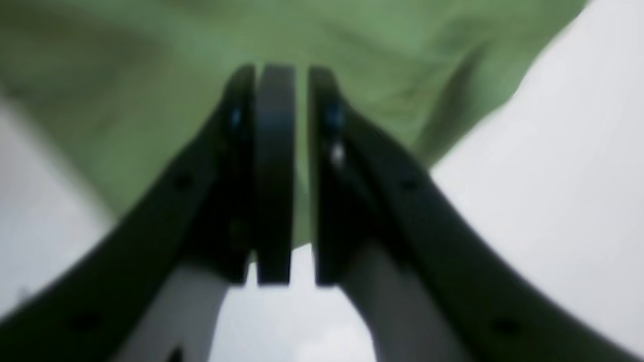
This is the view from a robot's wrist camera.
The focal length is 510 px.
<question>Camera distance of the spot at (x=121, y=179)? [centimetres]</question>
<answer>Maybe 21.8 centimetres.</answer>
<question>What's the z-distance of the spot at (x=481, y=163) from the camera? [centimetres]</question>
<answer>It's roughly 24.8 centimetres from the lens.</answer>
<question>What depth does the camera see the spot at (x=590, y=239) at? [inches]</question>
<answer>10.7 inches from the camera.</answer>
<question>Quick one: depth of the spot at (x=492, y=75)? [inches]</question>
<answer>Close to 9.3 inches.</answer>
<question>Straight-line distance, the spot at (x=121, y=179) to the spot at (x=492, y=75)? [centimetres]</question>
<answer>Roughly 17.5 centimetres in a straight line.</answer>
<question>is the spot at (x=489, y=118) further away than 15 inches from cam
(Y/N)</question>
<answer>N.</answer>
